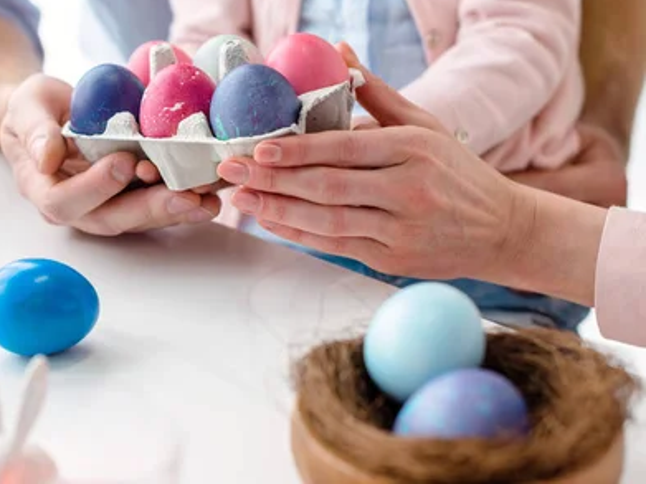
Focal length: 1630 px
The pastel painted egg located at [465, 408] is bigger or the egg carton located at [202, 144] is bigger?
Answer:
the egg carton
Which has the larger distance to the camera, the teal egg located at [422, 337] or the egg carton located at [202, 144]?
Answer:
the egg carton
Planning a pinch grasp on the teal egg located at [422, 337]: how wide is it?
Answer:
approximately 3.8 cm
In the actual world, the teal egg located at [422, 337] is how far from the egg carton located at [202, 144]?
Answer:
approximately 24.5 cm
How far from the camera would you say the pastel painted egg located at [465, 408] is?
Answer:
approximately 64.2 cm
